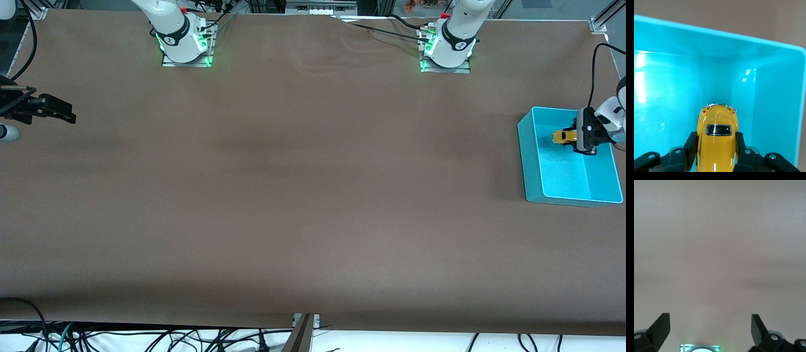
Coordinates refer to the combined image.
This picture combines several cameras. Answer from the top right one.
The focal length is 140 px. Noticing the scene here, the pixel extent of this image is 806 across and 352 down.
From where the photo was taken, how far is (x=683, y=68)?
0.656 ft

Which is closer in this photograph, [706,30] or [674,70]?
[706,30]

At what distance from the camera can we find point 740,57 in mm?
194

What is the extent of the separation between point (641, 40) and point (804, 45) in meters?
0.261

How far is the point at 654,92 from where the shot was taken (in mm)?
192

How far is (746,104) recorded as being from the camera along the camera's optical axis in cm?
23.1

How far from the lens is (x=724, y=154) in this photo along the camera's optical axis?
0.441 ft

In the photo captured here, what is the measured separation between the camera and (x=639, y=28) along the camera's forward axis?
11.7 cm

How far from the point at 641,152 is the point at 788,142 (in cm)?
20.0

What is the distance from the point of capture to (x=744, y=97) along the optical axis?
0.229 metres

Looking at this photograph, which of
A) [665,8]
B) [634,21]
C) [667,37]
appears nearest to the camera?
[634,21]

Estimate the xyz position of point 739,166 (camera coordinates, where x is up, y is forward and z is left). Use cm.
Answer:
(-5.3, 8.9, -1.3)

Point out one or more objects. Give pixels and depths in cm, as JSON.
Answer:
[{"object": "yellow beetle car", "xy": [717, 137], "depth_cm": 13.7}]

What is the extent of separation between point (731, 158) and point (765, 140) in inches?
3.87

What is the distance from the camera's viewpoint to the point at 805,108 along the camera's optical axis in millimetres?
267

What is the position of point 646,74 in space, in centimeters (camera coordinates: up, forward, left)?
(1.6, 18.8, 9.8)

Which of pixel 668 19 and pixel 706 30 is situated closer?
pixel 706 30

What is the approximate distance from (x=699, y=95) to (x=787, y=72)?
128 mm
